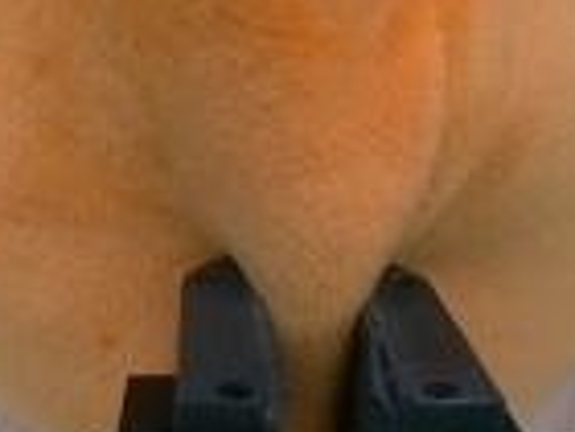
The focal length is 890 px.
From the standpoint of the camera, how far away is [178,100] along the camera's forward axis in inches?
4.08

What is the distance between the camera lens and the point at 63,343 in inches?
4.25

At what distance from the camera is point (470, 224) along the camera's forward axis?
0.350 feet

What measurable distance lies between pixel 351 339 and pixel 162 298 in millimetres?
23

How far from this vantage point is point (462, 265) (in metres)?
0.112

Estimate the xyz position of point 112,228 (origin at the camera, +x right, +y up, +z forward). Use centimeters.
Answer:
(-2.0, -0.2, 10.2)

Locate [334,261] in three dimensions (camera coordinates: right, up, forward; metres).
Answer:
(0.005, -0.005, 0.092)

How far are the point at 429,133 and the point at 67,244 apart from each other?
43mm

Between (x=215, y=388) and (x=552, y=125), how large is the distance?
2.46 inches

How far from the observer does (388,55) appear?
10.7 cm

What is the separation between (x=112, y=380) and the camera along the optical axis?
10.9cm

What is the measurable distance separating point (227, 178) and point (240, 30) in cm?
2.1

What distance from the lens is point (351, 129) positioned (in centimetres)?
9.3

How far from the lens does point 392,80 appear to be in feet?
0.347

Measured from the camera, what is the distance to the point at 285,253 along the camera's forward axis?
0.093 metres

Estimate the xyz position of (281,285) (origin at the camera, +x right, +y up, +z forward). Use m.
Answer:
(-0.001, -0.007, 0.094)
